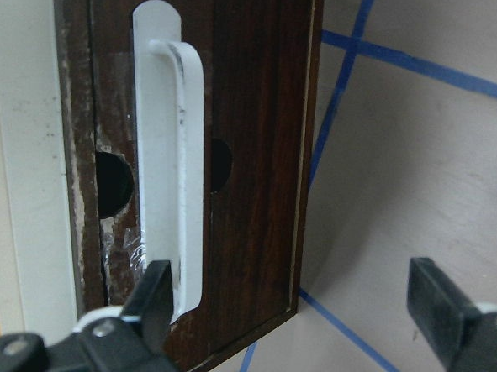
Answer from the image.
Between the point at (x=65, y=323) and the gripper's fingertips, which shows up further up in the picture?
the gripper's fingertips
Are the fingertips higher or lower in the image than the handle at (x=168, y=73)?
lower
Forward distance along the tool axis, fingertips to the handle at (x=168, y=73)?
about 72 mm
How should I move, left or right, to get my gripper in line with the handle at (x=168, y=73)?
left
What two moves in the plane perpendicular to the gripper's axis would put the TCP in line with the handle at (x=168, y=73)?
63 mm left; 78 mm up
